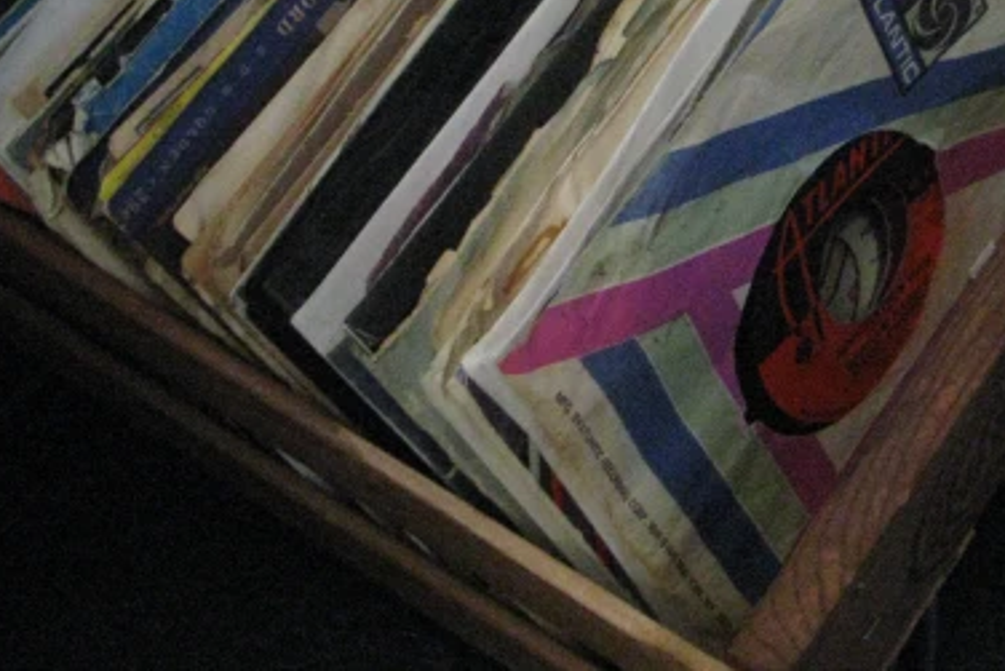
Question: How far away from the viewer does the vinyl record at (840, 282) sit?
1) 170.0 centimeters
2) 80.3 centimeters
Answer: 2)

